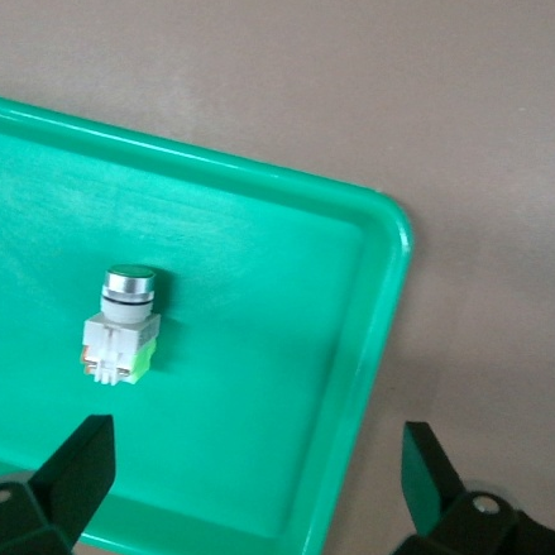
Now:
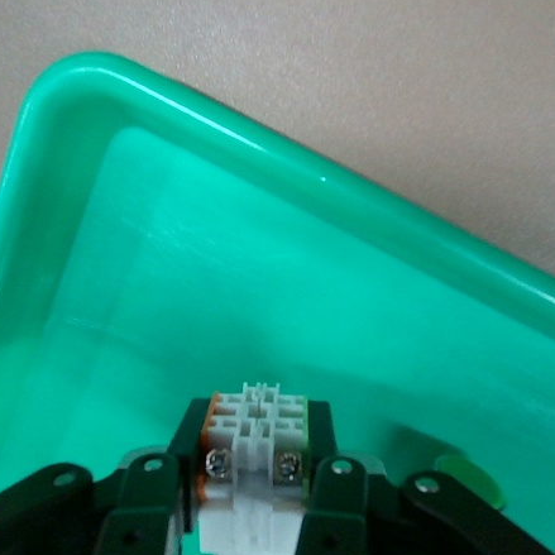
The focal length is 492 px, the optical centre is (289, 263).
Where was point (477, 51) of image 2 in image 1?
[65, 19]
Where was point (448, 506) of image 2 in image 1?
on the gripper
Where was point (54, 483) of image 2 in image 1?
on the gripper
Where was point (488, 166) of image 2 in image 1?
[93, 81]
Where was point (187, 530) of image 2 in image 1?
on the gripper
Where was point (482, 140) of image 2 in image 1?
[84, 67]
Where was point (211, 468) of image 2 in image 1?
moved
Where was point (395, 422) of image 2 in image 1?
[95, 256]
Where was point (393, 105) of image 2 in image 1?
[32, 59]
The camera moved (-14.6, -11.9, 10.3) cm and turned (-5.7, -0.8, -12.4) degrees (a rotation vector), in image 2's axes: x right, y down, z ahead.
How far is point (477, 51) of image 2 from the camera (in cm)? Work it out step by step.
Same point in image 1: (65, 19)
Lens distortion: small
Without the rotation = (65, 19) rotated by (5.7, 0.8, 12.4) degrees = (126, -89)
Parallax in x = 126 − 477 = -351 px
Pixels from centre = 126 − 289 = -163 px
Depth = (focal length × move right − pixels from centre × move ahead) / parallax = (492 × (-14.6) − (-163) × 10.3) / (-351) = (-7183.2 − (-1678.9)) / (-351) = -5504.3 / (-351) = 15.7 cm
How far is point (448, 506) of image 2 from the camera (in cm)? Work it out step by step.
Same point in image 1: it moves with the camera, so can't triangulate
Depth by eye ≈ 10.2 cm
